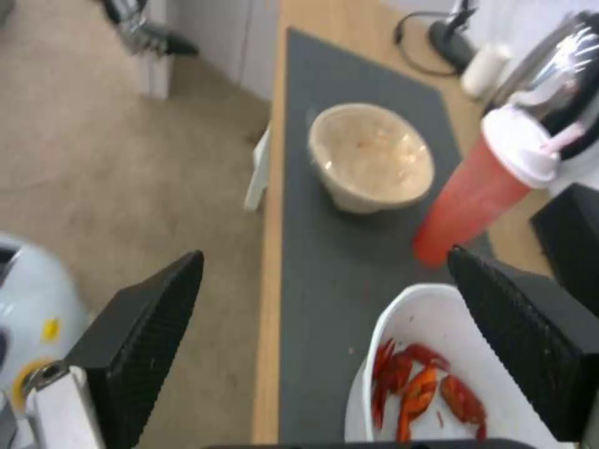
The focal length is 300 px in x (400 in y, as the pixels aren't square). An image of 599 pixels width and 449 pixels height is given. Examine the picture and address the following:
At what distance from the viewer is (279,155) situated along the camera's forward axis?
47.7 centimetres

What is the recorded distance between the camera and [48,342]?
2.334 feet

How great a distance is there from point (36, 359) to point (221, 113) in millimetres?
1097

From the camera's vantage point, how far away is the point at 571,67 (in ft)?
1.97

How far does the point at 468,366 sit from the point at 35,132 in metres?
1.56

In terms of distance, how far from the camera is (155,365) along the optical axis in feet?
0.28

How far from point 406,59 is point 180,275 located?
2.595 ft

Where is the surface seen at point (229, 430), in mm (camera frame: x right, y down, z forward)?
(-237, 507, 1000)

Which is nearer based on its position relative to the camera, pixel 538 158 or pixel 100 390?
pixel 100 390

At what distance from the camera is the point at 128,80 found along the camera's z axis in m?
1.43

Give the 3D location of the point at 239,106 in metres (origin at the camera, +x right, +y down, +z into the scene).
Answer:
(-0.327, -0.479, 1.606)

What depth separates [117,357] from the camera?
0.230 feet

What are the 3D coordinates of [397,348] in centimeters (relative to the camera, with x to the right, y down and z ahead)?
(12.4, 11.8, 38.9)

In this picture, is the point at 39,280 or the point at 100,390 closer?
the point at 100,390

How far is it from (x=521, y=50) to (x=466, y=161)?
71.6 cm

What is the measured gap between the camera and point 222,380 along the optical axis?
105.6 cm

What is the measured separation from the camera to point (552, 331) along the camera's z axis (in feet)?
0.25

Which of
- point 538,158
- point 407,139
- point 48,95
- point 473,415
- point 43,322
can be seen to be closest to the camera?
point 538,158

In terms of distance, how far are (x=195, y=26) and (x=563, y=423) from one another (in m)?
1.81

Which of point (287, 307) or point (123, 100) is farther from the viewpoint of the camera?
point (123, 100)

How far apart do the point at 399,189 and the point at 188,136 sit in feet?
3.89

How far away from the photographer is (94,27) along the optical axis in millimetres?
1489

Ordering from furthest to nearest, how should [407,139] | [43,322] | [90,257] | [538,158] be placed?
1. [90,257]
2. [43,322]
3. [407,139]
4. [538,158]
